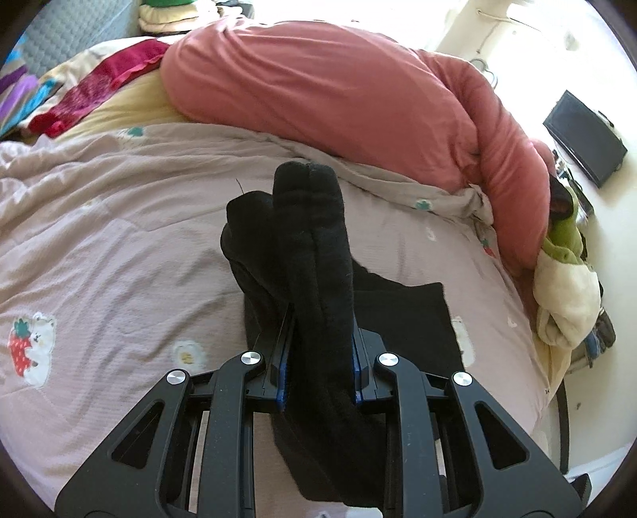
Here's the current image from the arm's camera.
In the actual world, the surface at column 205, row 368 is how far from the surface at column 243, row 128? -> 40.0 centimeters.
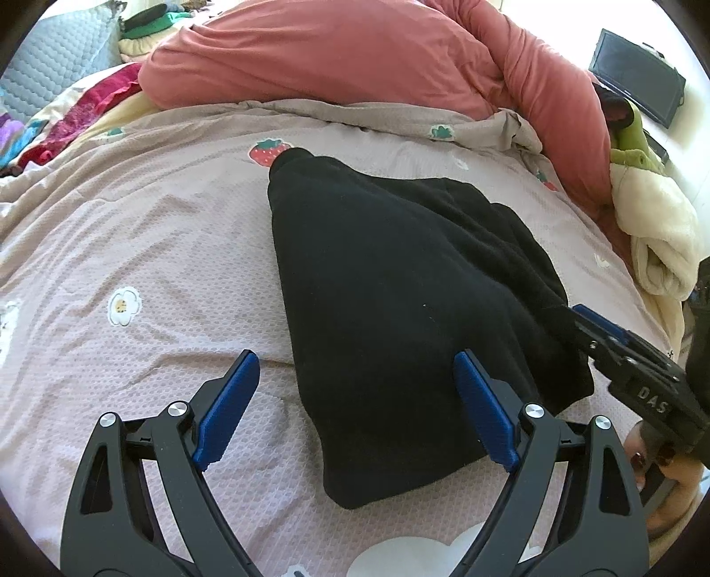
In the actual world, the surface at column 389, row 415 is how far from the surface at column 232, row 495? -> 9.7 centimeters.
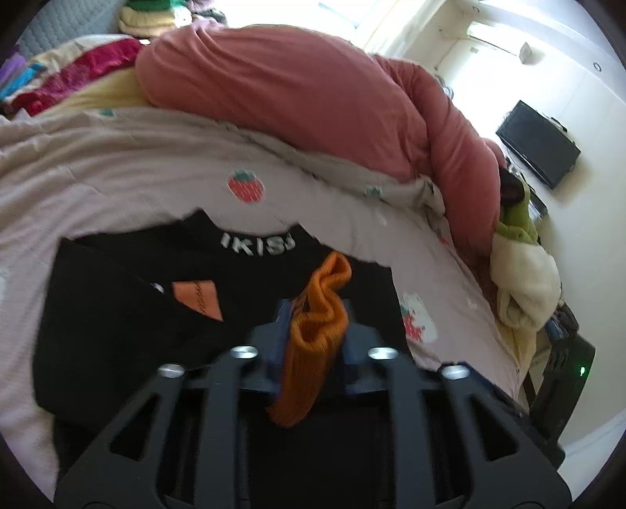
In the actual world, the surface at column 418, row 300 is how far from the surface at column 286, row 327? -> 33.4 centimeters.
